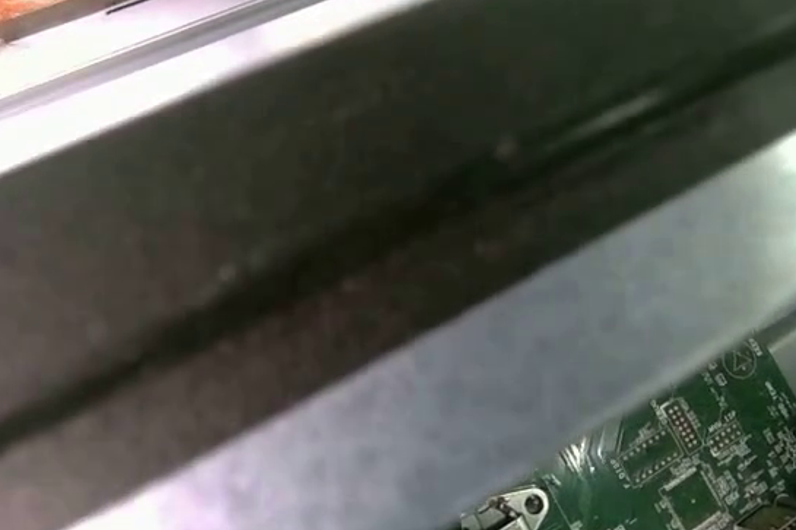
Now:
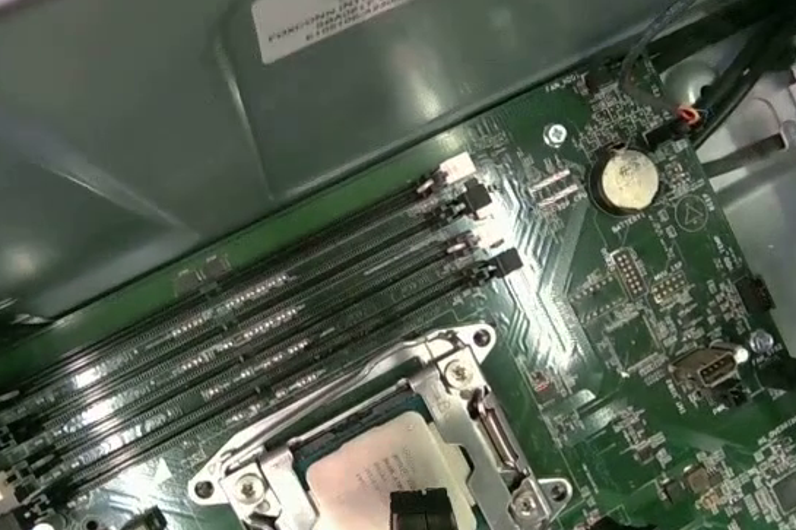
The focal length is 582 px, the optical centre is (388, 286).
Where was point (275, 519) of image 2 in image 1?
out of view
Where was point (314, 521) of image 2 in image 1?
out of view
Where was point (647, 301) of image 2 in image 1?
[704, 455]
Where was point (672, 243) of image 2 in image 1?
[723, 391]
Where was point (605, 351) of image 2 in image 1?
[665, 512]
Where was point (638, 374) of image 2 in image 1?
out of view
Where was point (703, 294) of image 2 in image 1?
[761, 444]
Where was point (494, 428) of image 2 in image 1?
out of view
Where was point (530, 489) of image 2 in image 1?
out of view
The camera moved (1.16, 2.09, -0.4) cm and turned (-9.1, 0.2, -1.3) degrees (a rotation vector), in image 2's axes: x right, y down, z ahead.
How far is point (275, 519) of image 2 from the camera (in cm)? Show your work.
In image 1: out of view, so can't triangulate
Depth by eye: about 16.8 cm
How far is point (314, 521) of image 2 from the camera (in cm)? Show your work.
In image 1: out of view, so can't triangulate
Depth by eye: about 16.7 cm
